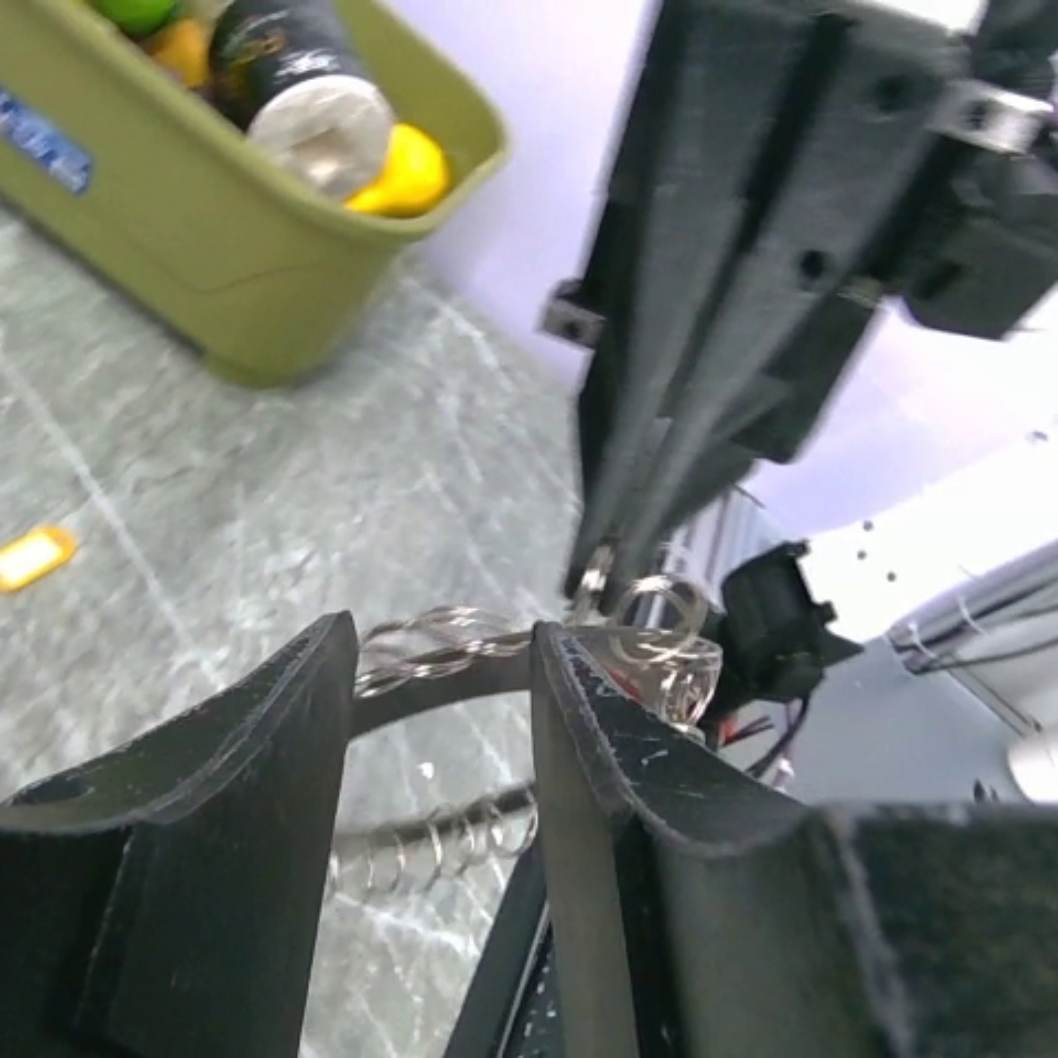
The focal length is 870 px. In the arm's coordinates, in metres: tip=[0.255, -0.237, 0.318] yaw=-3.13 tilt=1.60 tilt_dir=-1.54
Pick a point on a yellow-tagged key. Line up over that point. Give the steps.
Yellow-tagged key: pixel (31, 556)
Going straight down, the gripper lands at: (82, 998)
Error right in the picture ≈ -0.084 m
Error up in the picture ≈ 0.190 m
Picture right, in the arm's axes = (cos(yaw), sin(yaw)) = (cos(-3.13), sin(-3.13)) = (-1.000, -0.012)
Picture up, in the arm's axes = (-sin(yaw), cos(yaw)) = (0.012, -1.000)
Move = error right * picture right + error up * picture up = -0.084 * (-1.000, -0.012) + 0.190 * (0.012, -1.000) = (0.086, -0.189) m
New position = tip + move = (0.255, -0.237) + (0.086, -0.189) = (0.341, -0.426) m
Length of the move = sqrt(0.086^2 + (-0.189)^2) = 0.208 m
Lined up before moving (within 0.02 m)? 0.208 >= 0.02, so no
